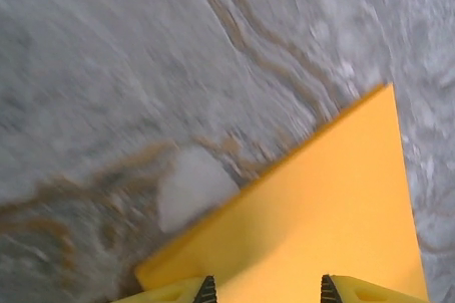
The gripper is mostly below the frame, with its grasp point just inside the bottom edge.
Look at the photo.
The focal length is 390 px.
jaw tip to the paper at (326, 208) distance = 4 cm
